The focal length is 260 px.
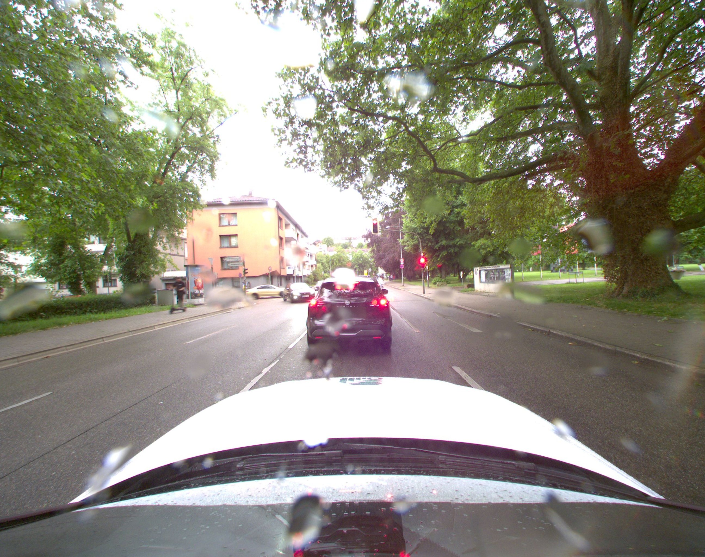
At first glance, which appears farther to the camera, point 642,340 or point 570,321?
point 570,321

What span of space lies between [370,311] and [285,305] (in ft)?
41.7

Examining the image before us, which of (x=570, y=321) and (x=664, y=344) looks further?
(x=570, y=321)

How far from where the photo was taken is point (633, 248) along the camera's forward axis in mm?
9395

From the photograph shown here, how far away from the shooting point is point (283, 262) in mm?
38404

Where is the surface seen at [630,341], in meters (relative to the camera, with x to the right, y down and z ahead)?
(5.51, 1.29, 5.33)

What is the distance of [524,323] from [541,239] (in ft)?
47.9

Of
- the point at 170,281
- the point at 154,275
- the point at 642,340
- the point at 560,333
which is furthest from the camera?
the point at 170,281

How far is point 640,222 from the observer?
9.13 meters

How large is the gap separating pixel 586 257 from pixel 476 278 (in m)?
7.65

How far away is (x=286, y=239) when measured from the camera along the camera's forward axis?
41851 mm

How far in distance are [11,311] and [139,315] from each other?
428 centimetres

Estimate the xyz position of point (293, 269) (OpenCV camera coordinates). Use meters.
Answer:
(-9.63, -1.15, 39.83)

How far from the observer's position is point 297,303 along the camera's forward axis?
18.2 meters

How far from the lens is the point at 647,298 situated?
28.6ft

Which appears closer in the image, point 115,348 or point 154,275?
point 115,348

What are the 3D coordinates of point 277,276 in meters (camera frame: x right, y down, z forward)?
(-10.82, -0.04, 35.77)

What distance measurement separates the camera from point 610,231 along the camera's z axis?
8.75 meters

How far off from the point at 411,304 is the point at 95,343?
1304cm

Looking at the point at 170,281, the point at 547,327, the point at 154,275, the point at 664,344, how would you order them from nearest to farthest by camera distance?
the point at 664,344 < the point at 547,327 < the point at 154,275 < the point at 170,281

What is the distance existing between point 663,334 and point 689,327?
101 cm

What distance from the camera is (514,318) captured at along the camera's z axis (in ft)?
28.8

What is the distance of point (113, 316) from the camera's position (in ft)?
40.7
